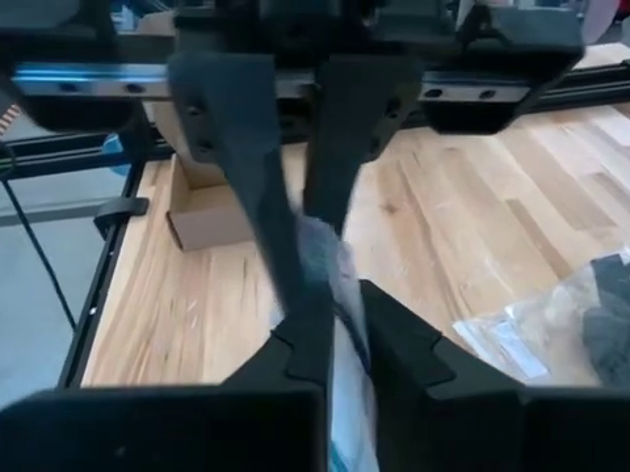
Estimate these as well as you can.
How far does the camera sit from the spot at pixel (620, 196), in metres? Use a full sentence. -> Seen from the camera, the spot at pixel (620, 196) lies at a depth of 0.443 m.
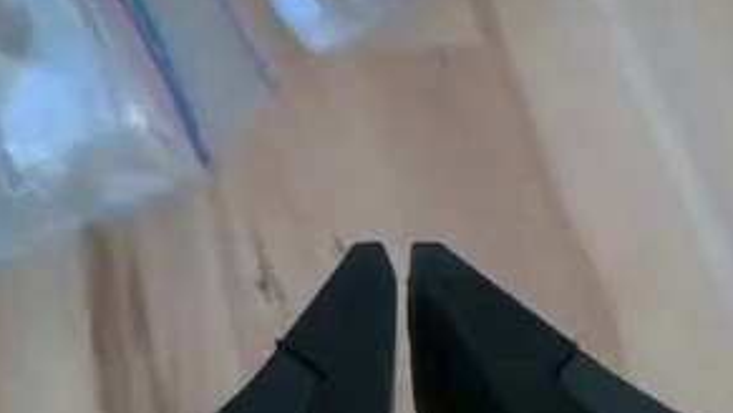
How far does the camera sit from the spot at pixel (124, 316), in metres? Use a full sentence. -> Seen from the camera, the spot at pixel (124, 316) lies at a depth of 0.193 m.
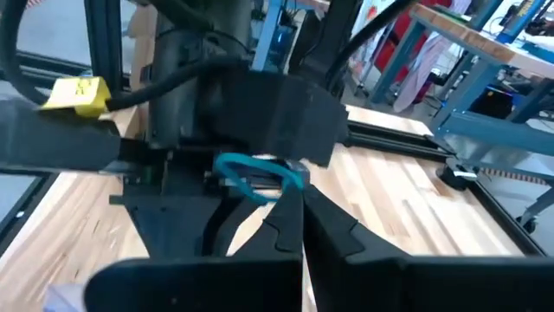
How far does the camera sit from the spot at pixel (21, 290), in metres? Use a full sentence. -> Seen from the camera, the spot at pixel (21, 290) lies at a depth of 0.242 m.
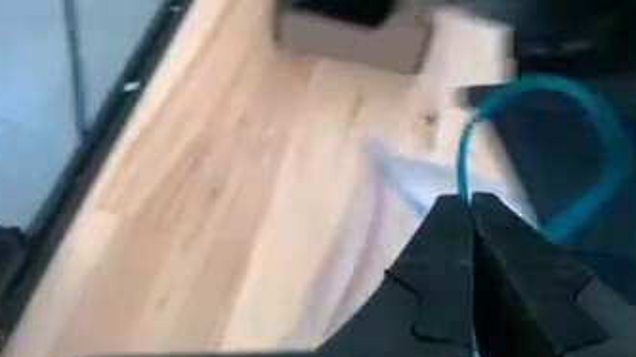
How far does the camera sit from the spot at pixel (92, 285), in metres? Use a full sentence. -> Seen from the camera, the spot at pixel (92, 285) lies at a depth of 0.342 m.
